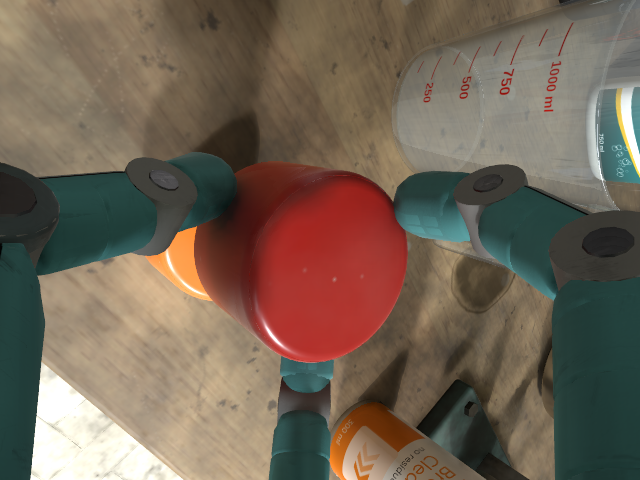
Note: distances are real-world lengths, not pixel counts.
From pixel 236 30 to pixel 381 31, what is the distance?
105 mm

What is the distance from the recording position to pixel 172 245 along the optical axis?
20.6 cm

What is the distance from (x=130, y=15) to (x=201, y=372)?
0.199 m

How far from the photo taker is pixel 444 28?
0.333 m

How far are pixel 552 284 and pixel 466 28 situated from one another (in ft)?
1.001

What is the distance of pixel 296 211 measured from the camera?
13.1 centimetres

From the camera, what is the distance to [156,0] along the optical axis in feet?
0.737

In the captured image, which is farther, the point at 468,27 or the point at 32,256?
the point at 468,27

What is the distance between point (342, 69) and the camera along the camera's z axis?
0.956 ft

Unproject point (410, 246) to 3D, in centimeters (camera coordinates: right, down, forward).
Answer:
(7.1, 0.5, 35.6)

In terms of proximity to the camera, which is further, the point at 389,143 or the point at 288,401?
the point at 389,143

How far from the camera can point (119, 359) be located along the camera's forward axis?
0.813 ft

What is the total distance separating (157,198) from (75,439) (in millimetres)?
1232

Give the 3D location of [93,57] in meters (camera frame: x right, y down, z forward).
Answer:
(-0.107, -0.086, 0.214)

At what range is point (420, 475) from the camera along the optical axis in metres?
0.285

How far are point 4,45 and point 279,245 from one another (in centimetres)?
16.4

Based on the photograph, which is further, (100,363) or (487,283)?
(487,283)

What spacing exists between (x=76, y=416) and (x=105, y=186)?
1.204m

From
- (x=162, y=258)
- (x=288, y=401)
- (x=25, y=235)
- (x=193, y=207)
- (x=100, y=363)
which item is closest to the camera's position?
(x=25, y=235)

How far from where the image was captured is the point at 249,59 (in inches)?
10.09

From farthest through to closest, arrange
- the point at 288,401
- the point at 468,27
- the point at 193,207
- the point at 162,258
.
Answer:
the point at 468,27
the point at 162,258
the point at 288,401
the point at 193,207

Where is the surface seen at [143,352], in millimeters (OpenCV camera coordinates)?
(-99, 63, 254)

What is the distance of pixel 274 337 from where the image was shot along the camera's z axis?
5.36 inches
